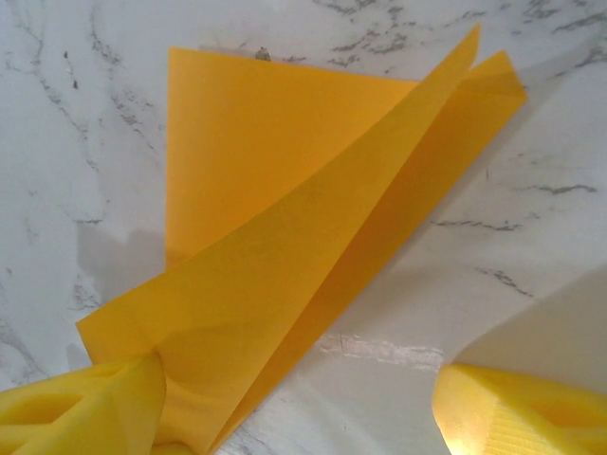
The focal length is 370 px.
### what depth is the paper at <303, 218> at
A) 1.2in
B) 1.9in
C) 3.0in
C

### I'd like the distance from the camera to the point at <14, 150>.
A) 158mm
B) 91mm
A

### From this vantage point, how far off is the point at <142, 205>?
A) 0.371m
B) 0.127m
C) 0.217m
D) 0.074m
B

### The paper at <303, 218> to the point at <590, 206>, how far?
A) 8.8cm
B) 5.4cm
B

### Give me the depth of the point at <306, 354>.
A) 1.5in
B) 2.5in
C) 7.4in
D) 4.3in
D

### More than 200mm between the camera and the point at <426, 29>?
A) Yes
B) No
B

